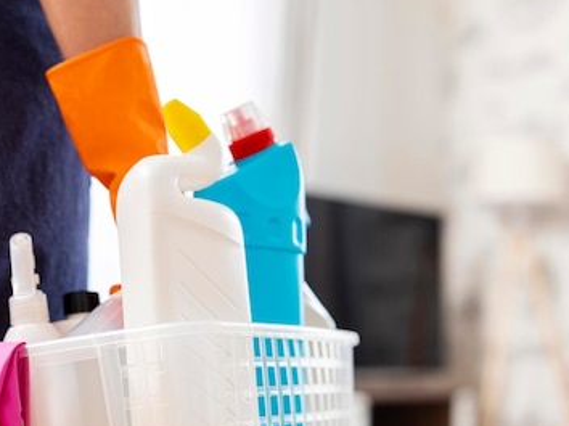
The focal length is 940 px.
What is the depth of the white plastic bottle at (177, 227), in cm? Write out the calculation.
Opposite edges: (171, 100), (189, 321)
True span ≈ 13.7 cm
Apparent span = √((189 - 171)² + (321 - 100)²) = 222 px
Depth = focal length · true span / apparent span = 940 · 13.7 / 222 = 58.0 cm
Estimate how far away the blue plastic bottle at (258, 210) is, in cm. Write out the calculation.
Opposite edges: (237, 106), (267, 324)
True span ≈ 16.1 cm
Apparent span = √((267 - 237)² + (324 - 106)²) = 220 px
Depth = focal length · true span / apparent span = 940 · 16.1 / 220 = 68.8 cm
